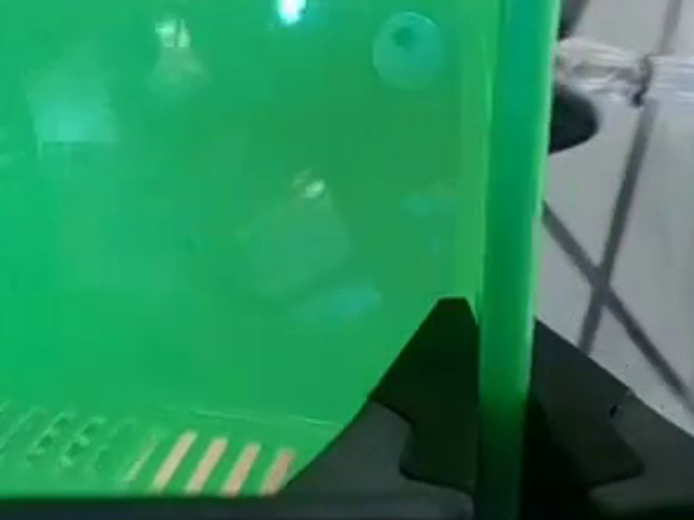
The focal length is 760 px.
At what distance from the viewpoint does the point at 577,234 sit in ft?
6.98

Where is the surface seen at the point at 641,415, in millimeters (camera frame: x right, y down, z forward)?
(29, 15, 73)

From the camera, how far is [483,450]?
0.08 metres

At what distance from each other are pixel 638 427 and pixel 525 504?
0.02 metres

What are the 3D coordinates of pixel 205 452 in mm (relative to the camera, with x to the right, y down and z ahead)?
(-34, 46, 189)

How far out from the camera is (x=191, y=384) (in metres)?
0.20

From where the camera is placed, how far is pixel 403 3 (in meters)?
0.16

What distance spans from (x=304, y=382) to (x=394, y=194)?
0.05 meters

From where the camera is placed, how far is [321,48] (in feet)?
0.54

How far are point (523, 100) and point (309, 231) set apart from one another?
0.370 feet

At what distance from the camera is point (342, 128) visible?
16.9 cm

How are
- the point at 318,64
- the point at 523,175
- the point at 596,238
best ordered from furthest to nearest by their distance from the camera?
the point at 596,238 → the point at 318,64 → the point at 523,175

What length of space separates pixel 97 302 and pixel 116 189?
0.03 meters

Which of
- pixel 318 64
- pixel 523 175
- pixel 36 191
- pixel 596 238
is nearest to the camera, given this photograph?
pixel 523 175

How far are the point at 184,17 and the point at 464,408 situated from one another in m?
0.12

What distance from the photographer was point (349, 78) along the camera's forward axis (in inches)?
6.47

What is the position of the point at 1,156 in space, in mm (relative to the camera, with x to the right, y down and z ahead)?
(-83, -25, 190)

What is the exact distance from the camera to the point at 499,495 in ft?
0.27

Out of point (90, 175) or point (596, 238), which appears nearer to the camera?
point (90, 175)

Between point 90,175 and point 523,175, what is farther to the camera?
point 90,175

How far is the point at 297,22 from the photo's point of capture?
0.16 m

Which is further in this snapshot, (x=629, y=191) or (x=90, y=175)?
(x=629, y=191)

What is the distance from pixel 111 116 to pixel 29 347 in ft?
0.22
